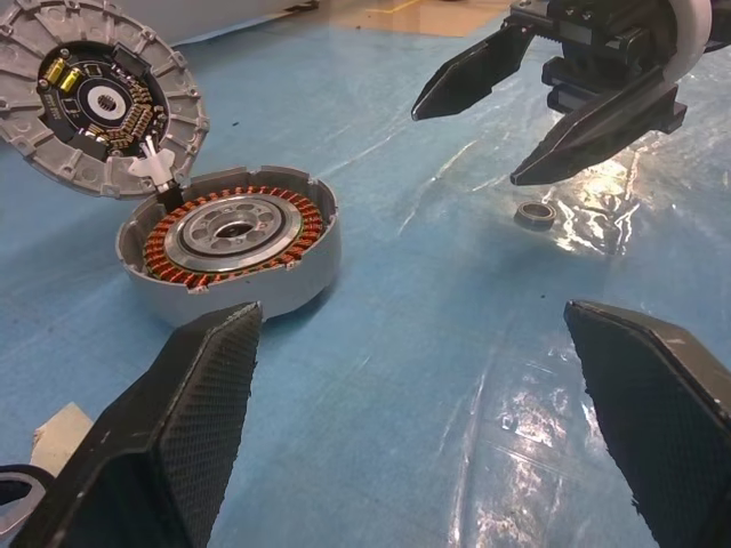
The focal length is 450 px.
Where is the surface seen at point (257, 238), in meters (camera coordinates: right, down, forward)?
(-0.046, -0.018, 0.191)

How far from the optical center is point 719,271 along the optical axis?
0.209m

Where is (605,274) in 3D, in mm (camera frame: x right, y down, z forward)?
(113, -2, 210)

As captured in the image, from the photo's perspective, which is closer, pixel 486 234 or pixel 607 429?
pixel 607 429

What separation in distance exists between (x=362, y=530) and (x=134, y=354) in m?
0.118

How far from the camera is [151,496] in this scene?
60mm

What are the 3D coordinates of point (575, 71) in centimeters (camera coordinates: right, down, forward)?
(10.7, -10.7, 22.6)

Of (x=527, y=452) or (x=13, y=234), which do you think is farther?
(x=13, y=234)

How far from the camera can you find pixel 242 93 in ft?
1.439

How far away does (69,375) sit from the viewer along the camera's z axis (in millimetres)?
178

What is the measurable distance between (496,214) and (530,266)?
0.048 meters

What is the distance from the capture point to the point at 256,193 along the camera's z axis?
220mm

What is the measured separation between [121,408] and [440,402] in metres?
0.118

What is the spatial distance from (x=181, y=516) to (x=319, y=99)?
15.73 inches

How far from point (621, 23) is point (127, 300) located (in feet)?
0.839

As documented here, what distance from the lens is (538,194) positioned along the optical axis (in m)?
0.266

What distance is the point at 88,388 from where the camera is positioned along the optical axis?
172mm

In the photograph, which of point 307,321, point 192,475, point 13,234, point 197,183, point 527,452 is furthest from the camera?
point 13,234

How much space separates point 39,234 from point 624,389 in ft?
0.983

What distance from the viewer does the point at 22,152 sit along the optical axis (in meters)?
0.174

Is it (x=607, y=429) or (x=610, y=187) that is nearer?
(x=607, y=429)

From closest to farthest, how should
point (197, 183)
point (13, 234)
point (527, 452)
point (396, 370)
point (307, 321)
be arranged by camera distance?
1. point (527, 452)
2. point (396, 370)
3. point (307, 321)
4. point (197, 183)
5. point (13, 234)

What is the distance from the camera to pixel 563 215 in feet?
0.823
